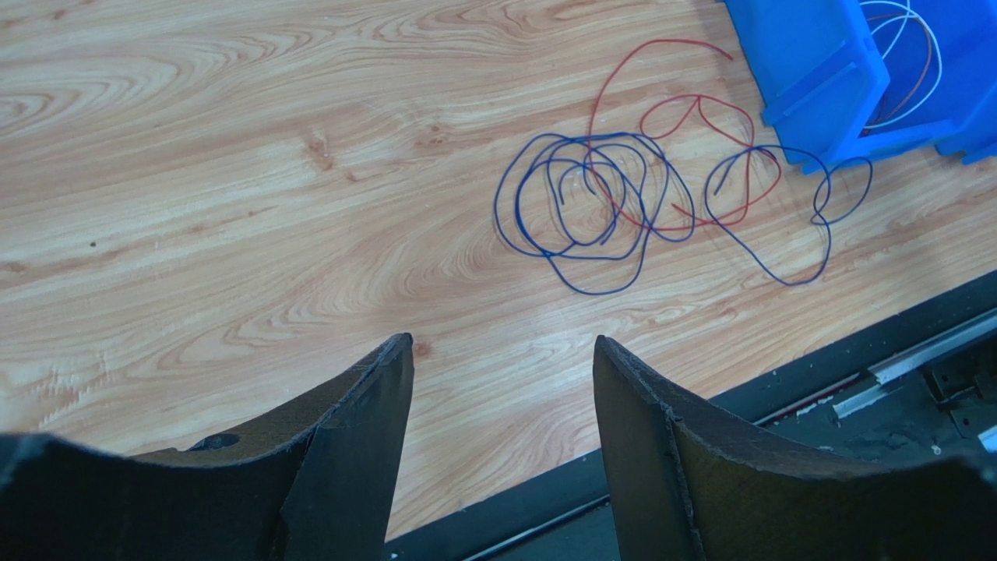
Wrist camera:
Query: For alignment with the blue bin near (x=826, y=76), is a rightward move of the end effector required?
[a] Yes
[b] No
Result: [a]
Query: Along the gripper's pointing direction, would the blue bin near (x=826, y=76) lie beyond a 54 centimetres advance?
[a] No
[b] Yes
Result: [a]
